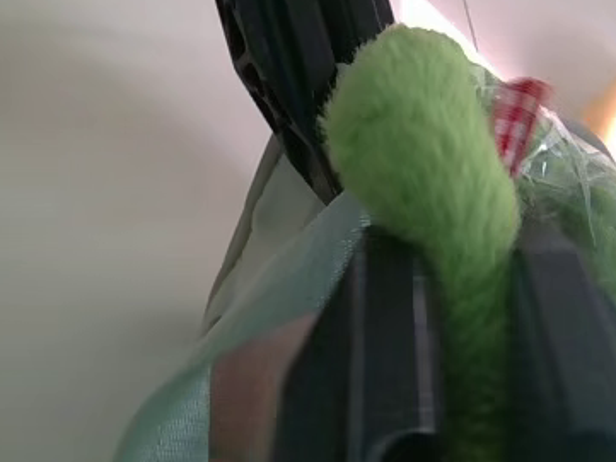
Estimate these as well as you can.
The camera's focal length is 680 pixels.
- How far does the camera sit from point (301,7)?
- Roughly 5.9 inches.
- checking depth order, point (278,173) or point (434,326) nearer the camera?
- Point (434,326) is closer.
- How far would I have to move to get from point (386,121) to the bright lime-green fuzzy plush keychain at (439,190) in a straight line?
- That's roughly 0.4 inches.
- Tell me the distance between the camera and point (374,135).
- 3.0 inches from the camera.
